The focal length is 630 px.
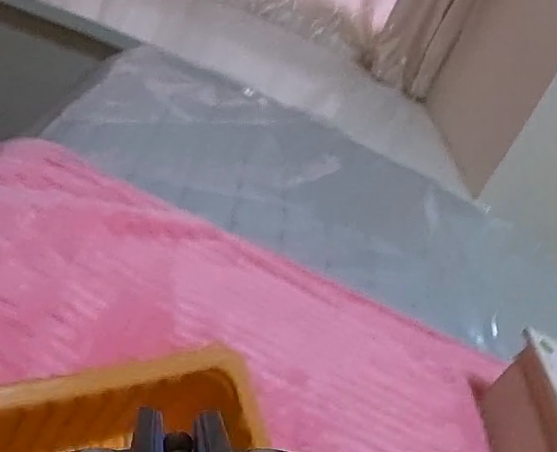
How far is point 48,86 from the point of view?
3.928 ft

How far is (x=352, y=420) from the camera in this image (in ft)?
1.72

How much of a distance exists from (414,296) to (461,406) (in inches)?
7.03

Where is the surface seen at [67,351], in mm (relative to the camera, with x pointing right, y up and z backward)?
(-144, -86, -420)

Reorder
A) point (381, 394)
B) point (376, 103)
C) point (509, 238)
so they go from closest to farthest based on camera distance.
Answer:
point (381, 394) → point (509, 238) → point (376, 103)

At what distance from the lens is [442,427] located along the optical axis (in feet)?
1.89

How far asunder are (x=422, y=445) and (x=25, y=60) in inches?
40.39

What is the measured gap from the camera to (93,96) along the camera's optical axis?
807 millimetres

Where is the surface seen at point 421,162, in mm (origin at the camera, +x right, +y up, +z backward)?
(302, 134, -1333)

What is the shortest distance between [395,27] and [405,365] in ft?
4.51

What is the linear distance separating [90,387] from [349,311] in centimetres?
43.7

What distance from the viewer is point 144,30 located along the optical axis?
120.4cm

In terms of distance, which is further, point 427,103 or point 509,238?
point 427,103

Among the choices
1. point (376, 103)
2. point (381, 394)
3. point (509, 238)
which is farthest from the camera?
point (376, 103)

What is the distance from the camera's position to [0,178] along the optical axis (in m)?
0.54

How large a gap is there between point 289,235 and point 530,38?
0.91 m

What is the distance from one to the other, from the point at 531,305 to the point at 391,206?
0.889 feet

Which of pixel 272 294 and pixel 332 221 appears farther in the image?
pixel 332 221

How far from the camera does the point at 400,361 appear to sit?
2.101 ft

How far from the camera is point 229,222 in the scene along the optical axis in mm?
708

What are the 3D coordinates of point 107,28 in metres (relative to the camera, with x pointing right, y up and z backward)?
(-0.308, 0.372, -1.133)

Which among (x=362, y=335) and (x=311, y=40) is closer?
(x=362, y=335)

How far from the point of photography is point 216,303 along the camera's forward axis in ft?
1.83
